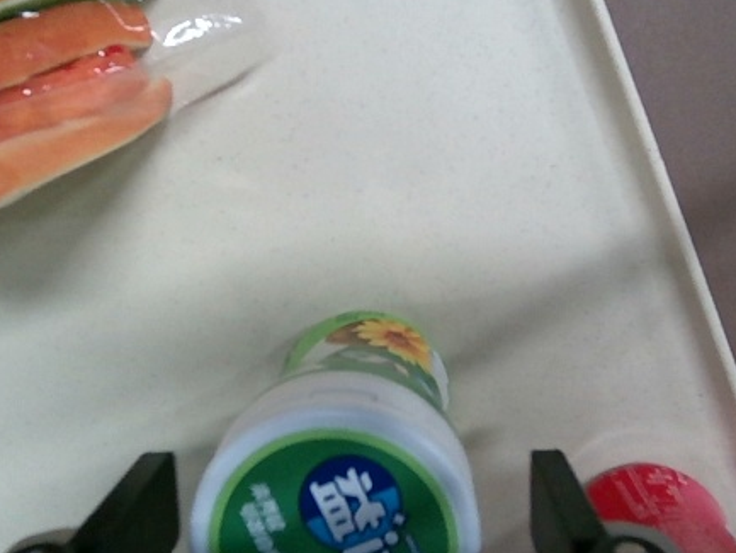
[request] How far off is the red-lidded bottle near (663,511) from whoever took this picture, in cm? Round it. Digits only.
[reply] 18
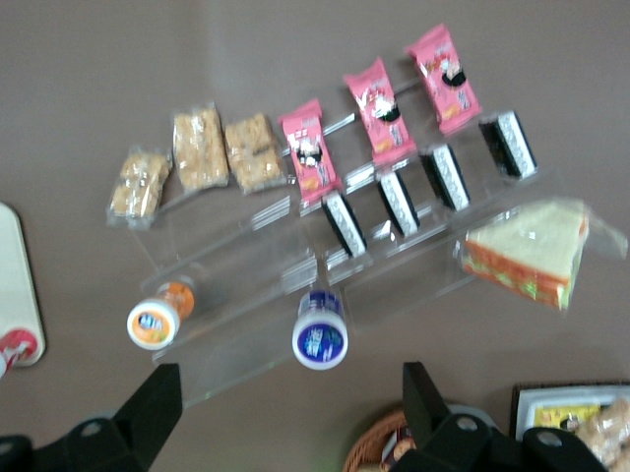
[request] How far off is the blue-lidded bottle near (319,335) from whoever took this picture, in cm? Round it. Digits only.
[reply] 37
